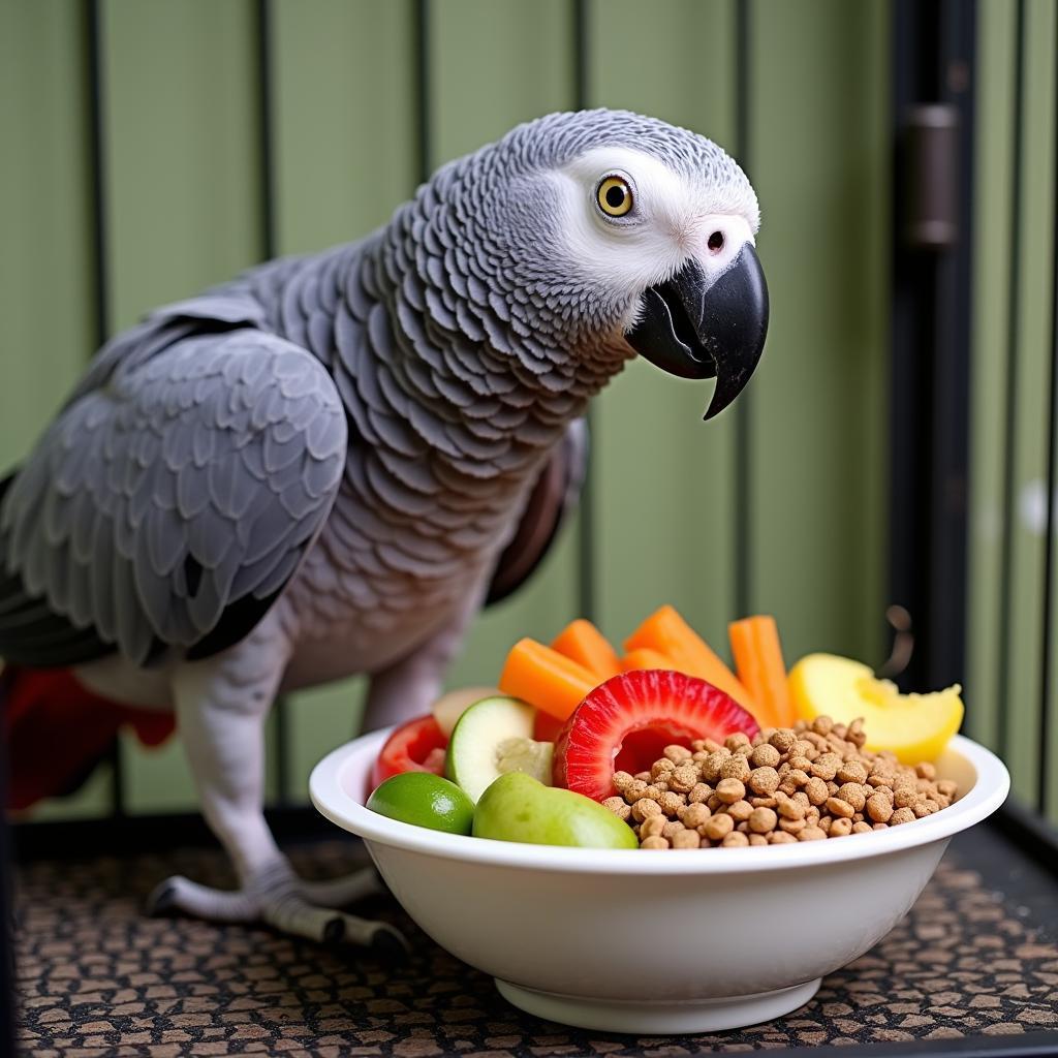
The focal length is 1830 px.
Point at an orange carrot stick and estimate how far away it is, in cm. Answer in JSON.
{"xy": [688, 653], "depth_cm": 43.1}
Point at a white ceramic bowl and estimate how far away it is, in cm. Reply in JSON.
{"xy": [654, 906], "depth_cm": 35.1}
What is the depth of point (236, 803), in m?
0.454
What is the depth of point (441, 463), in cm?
44.3
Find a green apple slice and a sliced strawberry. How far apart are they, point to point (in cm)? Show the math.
Green apple slice: pixel (495, 746), depth ≈ 40.4 cm
Sliced strawberry: pixel (640, 725), depth ≈ 38.8 cm
Offset across the image ≈ 3.1 cm
Depth offset = 40.4 − 38.8 = 1.6 cm
Total distance = √(offset across the image² + depth offset²) = √(3.1² + 1.6²) = 3.5 cm
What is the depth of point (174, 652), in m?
0.447
